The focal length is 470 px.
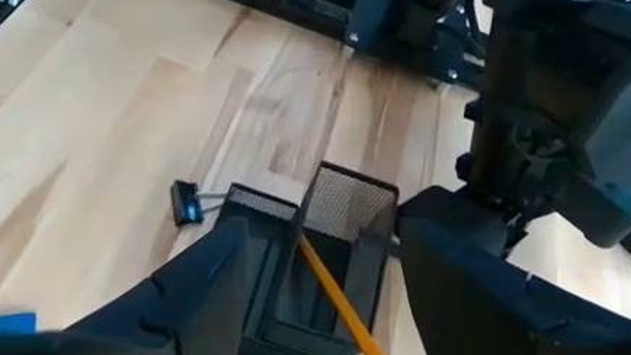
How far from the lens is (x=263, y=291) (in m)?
0.34

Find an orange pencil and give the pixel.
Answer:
(343,309)

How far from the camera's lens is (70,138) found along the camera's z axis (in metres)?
0.36

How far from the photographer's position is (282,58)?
46.1 cm

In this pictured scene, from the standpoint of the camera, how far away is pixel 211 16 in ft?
1.52

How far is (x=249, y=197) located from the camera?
37.4 centimetres

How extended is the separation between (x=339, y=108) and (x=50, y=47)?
10.57 inches

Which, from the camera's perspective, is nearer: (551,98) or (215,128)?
(551,98)

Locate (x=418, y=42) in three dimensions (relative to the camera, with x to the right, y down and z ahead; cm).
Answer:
(10.3, -13.7, 47.8)

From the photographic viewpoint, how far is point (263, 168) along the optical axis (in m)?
0.40

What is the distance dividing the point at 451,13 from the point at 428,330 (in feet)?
1.49

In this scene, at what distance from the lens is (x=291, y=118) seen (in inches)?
16.84

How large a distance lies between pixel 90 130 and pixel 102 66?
0.07 m

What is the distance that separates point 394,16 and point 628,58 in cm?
28.6

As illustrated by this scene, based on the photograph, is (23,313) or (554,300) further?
(23,313)

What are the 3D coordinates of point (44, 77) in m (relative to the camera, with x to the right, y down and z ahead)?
(-0.232, -0.085, 0.382)

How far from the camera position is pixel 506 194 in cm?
31.4

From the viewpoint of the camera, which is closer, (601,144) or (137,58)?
(601,144)
